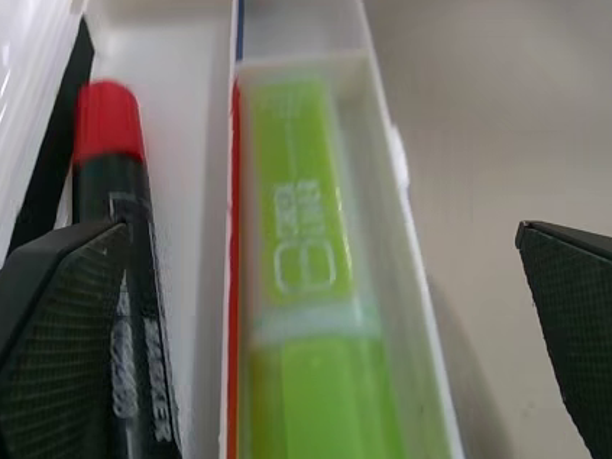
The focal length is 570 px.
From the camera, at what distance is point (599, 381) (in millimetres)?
80

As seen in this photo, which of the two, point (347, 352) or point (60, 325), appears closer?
point (60, 325)

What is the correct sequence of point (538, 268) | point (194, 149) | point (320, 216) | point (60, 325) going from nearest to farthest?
point (60, 325), point (538, 268), point (320, 216), point (194, 149)

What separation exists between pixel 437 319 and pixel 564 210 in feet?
0.14

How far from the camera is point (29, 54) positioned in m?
0.15

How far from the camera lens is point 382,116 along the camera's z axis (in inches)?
5.87

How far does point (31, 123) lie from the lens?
144mm

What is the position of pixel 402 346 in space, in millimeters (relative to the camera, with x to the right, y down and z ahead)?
(20, 25, 123)

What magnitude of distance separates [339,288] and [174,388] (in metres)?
0.04

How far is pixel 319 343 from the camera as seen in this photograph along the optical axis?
106mm

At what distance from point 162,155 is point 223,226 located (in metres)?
0.03

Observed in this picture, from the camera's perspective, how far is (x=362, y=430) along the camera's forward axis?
3.81 inches

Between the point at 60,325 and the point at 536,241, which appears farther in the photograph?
the point at 536,241

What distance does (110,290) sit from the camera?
0.314ft

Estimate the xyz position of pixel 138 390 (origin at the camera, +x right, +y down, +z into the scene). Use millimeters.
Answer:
(-32, 31, 110)

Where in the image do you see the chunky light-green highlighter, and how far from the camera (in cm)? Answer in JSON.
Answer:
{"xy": [308, 403], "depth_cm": 10.0}

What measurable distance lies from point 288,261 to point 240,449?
0.121 ft

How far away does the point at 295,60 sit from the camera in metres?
0.15
